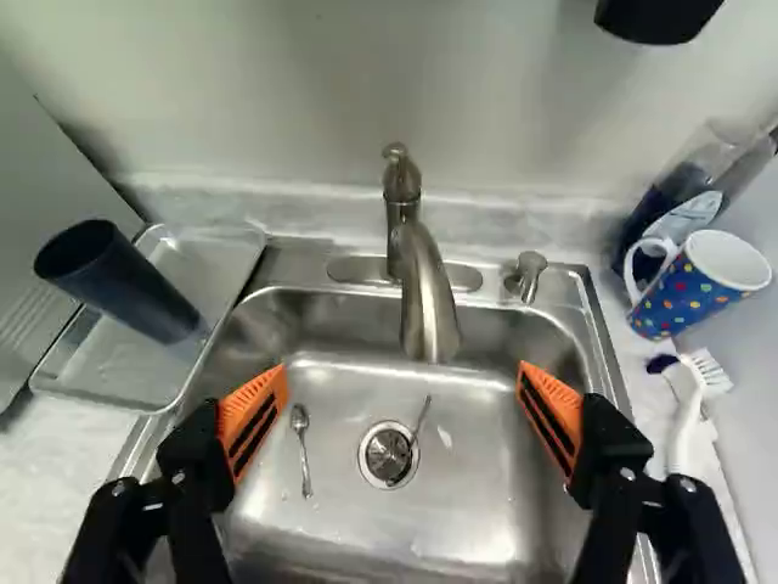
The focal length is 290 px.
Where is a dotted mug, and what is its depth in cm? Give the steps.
Position in the image: (714, 270)
Edges: (671, 241), (710, 314)
Span in pixels = √((710 - 671)² + (314 - 241)²) = 83 px
True span ≈ 9.5 cm
Distance = focal length × true span / span in pixels = 290 × 9.5 / 83 = 33.2 cm
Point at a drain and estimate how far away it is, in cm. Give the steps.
Position in the image: (387, 455)
Edges: (358, 455), (418, 455)
Span in pixels = 418 - 358 = 60 px
True span ≈ 10.9 cm
Distance = focal length × true span / span in pixels = 290 × 10.9 / 60 = 52.7 cm
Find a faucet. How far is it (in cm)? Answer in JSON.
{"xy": [430, 337], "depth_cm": 22.6}
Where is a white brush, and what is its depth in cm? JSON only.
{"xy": [698, 377], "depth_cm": 33.8}
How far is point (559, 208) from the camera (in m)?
0.446
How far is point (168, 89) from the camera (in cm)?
38.8
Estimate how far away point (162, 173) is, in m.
0.500
